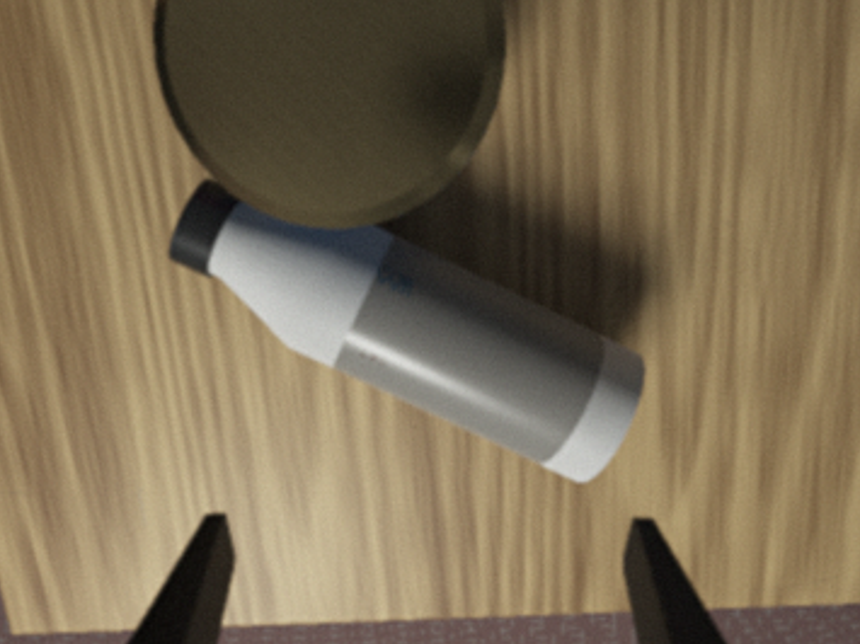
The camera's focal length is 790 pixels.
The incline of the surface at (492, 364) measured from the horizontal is 15°.
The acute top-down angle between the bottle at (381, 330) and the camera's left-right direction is 26°.
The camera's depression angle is 75°.
